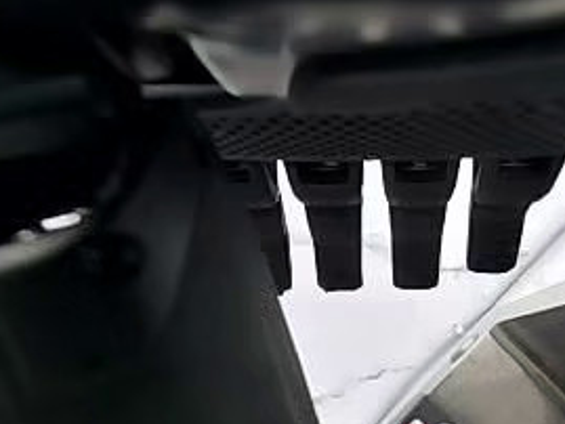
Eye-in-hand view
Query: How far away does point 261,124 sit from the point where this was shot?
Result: 7.2 cm.
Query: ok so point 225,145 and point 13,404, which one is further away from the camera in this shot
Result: Point 225,145.
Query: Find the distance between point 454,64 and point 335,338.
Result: 52.7 cm.
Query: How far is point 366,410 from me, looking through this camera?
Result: 55.0 cm.
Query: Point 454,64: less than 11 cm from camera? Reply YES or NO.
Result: YES.
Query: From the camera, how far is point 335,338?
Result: 56.7 cm.
